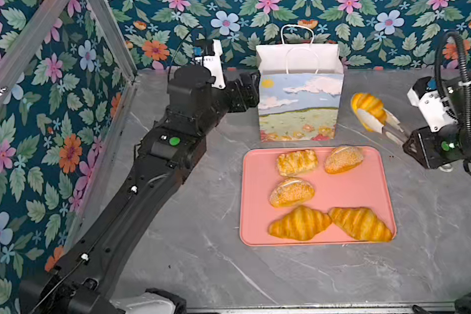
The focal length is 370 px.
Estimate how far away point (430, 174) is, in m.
1.00
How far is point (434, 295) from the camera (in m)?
0.81
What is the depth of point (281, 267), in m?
0.84
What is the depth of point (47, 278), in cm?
40.3
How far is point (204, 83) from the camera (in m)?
0.56
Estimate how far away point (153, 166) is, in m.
0.52
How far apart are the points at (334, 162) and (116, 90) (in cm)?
76.1
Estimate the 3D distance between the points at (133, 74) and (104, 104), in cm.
16.3
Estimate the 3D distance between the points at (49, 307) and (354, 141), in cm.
80.0
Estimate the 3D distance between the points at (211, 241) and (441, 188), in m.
0.60
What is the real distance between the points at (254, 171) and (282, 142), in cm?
11.9
